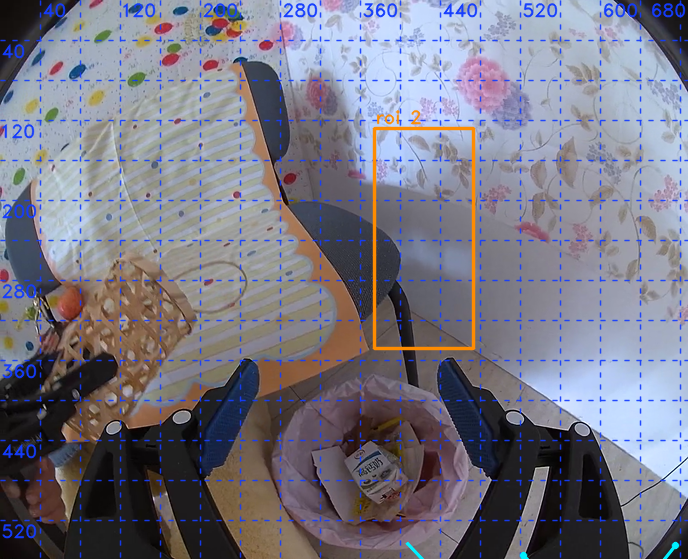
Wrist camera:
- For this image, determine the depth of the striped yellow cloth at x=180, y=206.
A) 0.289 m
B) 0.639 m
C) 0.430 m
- C) 0.430 m
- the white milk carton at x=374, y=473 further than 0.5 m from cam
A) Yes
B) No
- B) No
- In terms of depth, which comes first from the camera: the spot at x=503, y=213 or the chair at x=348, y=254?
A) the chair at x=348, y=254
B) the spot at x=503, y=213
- A) the chair at x=348, y=254
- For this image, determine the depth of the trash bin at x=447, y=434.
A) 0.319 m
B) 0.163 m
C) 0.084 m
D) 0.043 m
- A) 0.319 m
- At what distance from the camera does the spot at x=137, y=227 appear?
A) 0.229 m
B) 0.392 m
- B) 0.392 m
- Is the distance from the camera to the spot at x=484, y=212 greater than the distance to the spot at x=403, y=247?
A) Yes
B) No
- B) No
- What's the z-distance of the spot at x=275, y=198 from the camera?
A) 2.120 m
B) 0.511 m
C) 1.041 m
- B) 0.511 m
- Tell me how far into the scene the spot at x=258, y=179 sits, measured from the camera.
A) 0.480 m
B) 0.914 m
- A) 0.480 m
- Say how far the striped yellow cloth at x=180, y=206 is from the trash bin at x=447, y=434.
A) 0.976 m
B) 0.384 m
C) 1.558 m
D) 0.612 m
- D) 0.612 m
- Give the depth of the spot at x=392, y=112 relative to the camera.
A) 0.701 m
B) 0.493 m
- B) 0.493 m
